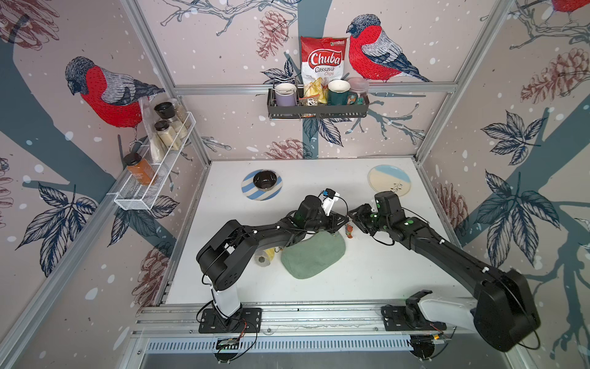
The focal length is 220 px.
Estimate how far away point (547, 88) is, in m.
0.619
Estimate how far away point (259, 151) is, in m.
1.244
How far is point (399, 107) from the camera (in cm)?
107.0
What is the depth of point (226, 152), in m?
1.239
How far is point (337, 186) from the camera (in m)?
1.110
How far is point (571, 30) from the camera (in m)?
0.562
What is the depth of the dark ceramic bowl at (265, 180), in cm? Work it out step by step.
Endpoints: (253, 180), (277, 180)
Actual span ≈ 11.6 cm
Span in the image = 277 - 253 = 24 px
Distance = focal length · actual span / span in the image = 220 · 11.6 / 24 = 106.3 cm
